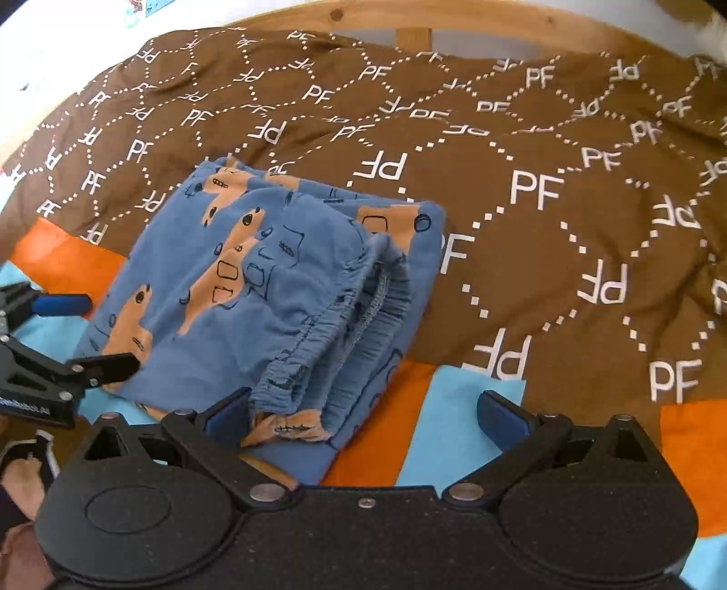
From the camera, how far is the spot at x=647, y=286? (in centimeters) 13.6 cm
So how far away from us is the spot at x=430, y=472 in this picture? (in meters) 0.126 m
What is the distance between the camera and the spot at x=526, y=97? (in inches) 10.3 in
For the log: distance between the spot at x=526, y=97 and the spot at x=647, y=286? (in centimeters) 23.9 cm
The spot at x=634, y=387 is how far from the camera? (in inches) 5.0 in
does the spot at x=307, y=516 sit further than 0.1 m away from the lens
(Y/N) N
